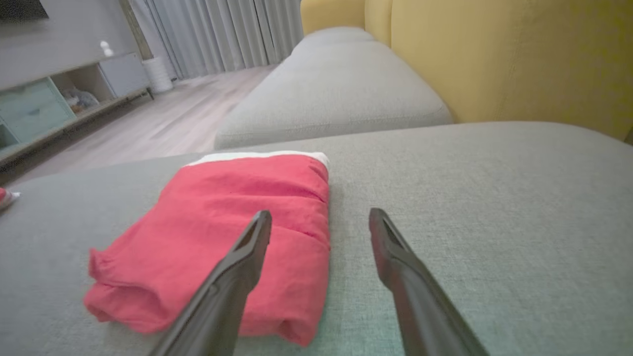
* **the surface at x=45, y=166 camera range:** 153.9 cm
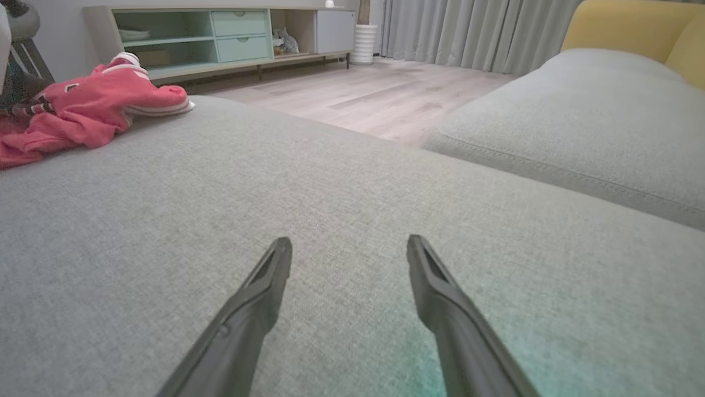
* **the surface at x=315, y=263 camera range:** 12.9 cm
